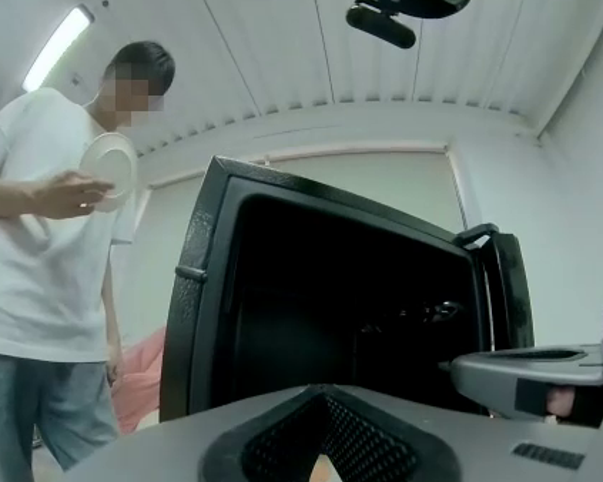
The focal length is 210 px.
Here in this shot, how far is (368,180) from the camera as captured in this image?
1.798 m

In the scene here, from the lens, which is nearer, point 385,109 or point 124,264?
point 385,109

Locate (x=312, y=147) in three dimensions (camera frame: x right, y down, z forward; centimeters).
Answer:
(9.5, -86.0, 195.3)

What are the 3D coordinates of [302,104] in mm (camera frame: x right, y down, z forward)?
(-4, -1296, 1943)

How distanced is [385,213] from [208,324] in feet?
0.637

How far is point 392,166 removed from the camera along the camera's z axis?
180.6 cm

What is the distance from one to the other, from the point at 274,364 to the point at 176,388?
1.064 ft

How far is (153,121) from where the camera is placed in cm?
206.5

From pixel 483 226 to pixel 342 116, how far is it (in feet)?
6.460

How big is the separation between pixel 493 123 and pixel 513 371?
98.68 inches

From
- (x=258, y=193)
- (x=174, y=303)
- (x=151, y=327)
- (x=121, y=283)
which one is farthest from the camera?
(x=121, y=283)

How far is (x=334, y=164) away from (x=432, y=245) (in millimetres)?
1875

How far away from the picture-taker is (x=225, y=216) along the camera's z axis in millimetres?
164

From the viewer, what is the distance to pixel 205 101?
1916mm

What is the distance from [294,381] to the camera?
0.383 metres

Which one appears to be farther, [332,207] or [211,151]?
[211,151]

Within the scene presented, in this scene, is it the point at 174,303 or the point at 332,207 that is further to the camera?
the point at 332,207

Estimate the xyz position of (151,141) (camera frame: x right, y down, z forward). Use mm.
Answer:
(-1799, -1255, 2322)

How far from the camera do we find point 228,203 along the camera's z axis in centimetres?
16.9

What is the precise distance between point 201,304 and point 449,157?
224.3 centimetres

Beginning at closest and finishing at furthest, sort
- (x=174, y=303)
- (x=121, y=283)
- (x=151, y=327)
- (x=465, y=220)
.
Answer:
1. (x=174, y=303)
2. (x=465, y=220)
3. (x=151, y=327)
4. (x=121, y=283)

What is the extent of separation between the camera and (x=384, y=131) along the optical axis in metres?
1.768

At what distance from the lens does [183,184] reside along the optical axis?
2.415 m
